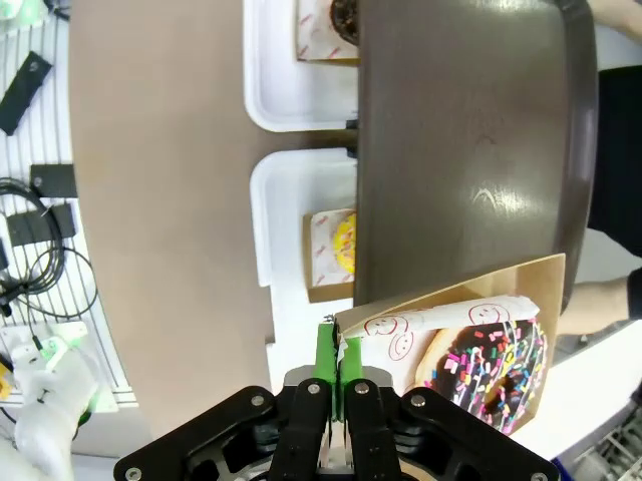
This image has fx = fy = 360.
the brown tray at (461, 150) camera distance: 0.30 meters.
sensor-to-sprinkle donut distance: 0.16 meters.
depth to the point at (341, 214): 0.50 meters.
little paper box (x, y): (471, 292)
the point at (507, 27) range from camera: 0.29 meters.
